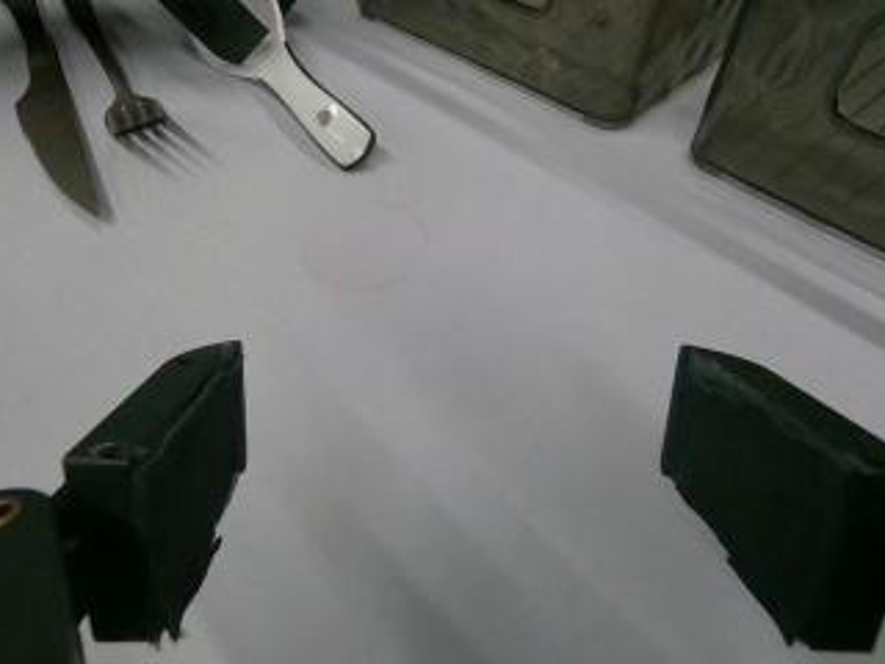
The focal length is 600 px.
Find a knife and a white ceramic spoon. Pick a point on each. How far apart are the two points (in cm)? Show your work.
Knife: pixel (48, 114), depth ≈ 25.0 cm
White ceramic spoon: pixel (341, 131), depth ≈ 21.7 cm
Offset across the image ≈ 12.7 cm
Depth offset = 25.0 - 21.7 = 3.3 cm
Straight-line distance = √(offset across the image² + depth offset²) = √(12.7² + 3.3²) = 13.1 cm
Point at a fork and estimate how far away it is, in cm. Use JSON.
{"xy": [136, 114], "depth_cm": 24.2}
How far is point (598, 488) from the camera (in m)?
0.14
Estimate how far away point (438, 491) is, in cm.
13.7
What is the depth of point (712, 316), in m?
0.16
